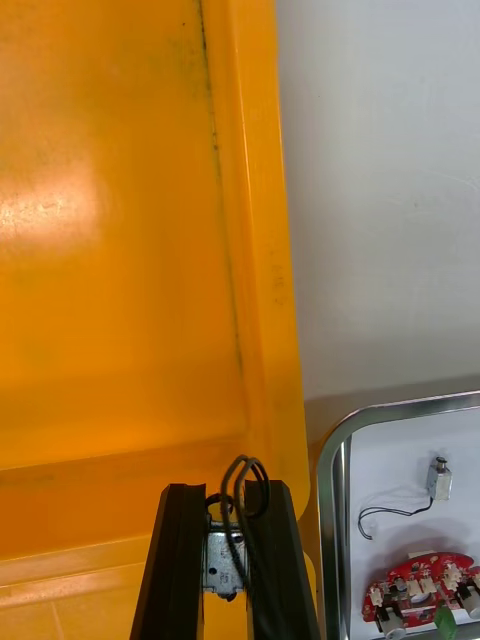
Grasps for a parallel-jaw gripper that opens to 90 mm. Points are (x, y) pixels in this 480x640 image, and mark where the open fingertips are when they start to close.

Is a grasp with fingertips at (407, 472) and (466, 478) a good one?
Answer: Yes

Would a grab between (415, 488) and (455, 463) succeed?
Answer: Yes

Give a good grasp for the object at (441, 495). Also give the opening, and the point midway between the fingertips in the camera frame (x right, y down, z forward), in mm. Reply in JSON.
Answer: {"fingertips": [[414, 477], [457, 473]], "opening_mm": 32, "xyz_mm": [144, 116, 273]}

